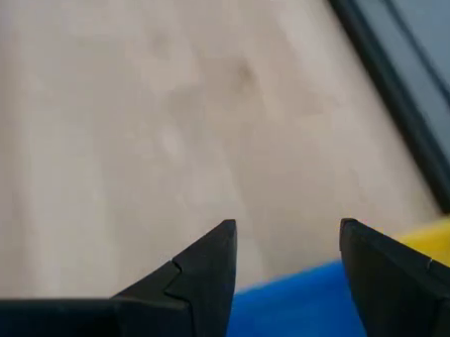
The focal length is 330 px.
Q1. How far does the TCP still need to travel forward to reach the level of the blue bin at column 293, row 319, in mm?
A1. approximately 72 millimetres

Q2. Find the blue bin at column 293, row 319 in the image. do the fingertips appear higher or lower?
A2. higher

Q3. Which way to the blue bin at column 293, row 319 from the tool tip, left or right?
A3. right

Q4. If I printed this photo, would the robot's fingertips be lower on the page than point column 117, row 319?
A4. no

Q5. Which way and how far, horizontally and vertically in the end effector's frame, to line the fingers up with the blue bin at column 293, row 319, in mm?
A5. 14 millimetres to the right, then 108 millimetres down

